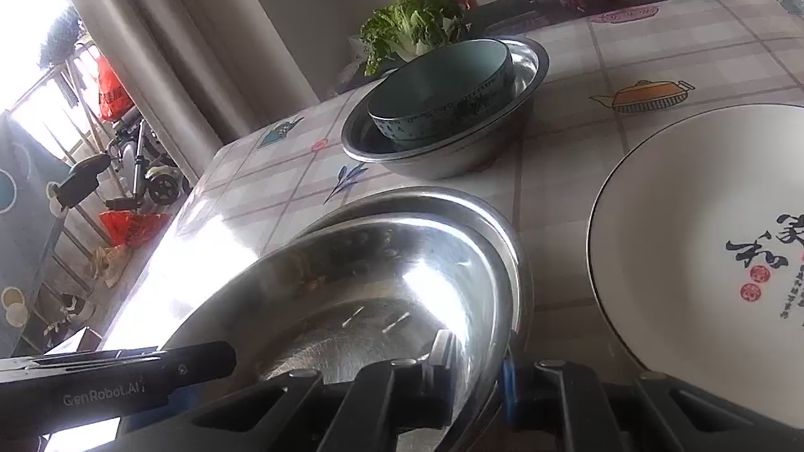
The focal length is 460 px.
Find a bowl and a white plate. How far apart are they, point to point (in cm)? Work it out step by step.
Bowl: at (435, 109), depth: about 29.6 cm
White plate: at (722, 176), depth: about 22.5 cm
Difference in the image plane: about 16.9 cm
Depth difference = 29.6 - 22.5 = 7.1 cm
Distance = sqrt(difference in the image plane^2 + depth difference^2) = sqrt(16.9^2 + 7.1^2) = 18.3 cm
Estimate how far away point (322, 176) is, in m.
0.420
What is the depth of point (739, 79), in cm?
29.5
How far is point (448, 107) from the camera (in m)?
0.296
